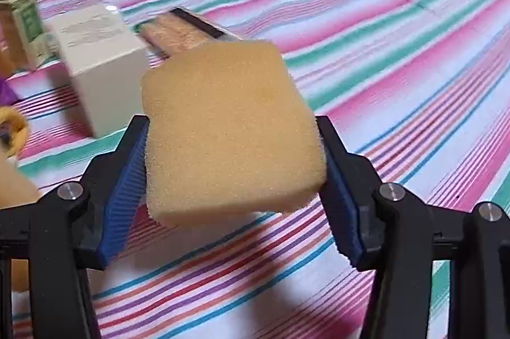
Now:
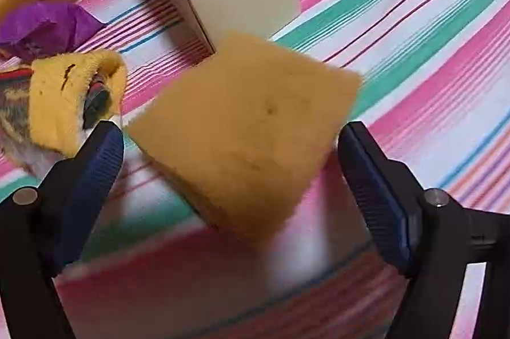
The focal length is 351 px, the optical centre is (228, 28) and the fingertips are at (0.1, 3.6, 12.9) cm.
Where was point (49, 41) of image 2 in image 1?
out of view
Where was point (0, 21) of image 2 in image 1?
out of view
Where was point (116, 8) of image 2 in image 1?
[33, 89]
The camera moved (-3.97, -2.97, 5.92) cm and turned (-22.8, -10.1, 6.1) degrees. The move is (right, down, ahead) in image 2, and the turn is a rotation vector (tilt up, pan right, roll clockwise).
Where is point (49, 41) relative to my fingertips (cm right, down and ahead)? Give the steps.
Match in image 1: out of view, so can't triangulate
Depth by eye ≈ 17.7 cm
Right of the camera ≈ -9.9 cm
Down from the camera ≈ 0.7 cm
Offset = (right, down, depth) - fingertips = (-9.9, 0.7, 17.7) - (0.1, 3.6, 12.9) = (-10.0, -2.9, 4.8) cm
Would the fingertips close on that exact spot? no
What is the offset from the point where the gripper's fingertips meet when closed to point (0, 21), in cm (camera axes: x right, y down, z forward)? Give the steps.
Match in image 1: out of view, so can't triangulate
Depth by eye ≈ 19.8 cm
Right of the camera ≈ -15.2 cm
Down from the camera ≈ -0.5 cm
Offset = (right, down, depth) - fingertips = (-15.2, -0.5, 19.8) - (0.1, 3.6, 12.9) = (-15.3, -4.1, 6.9) cm
Would the fingertips close on that exact spot? no
